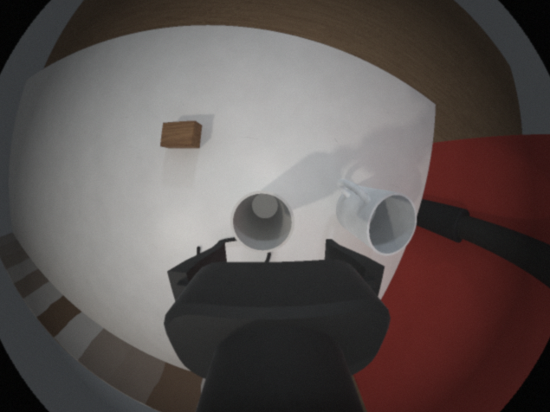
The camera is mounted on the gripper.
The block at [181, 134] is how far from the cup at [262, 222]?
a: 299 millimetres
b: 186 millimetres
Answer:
b
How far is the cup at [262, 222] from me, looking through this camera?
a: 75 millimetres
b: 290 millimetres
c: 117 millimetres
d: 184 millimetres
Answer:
b
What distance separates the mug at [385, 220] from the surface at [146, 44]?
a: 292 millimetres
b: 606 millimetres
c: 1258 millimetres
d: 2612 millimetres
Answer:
b
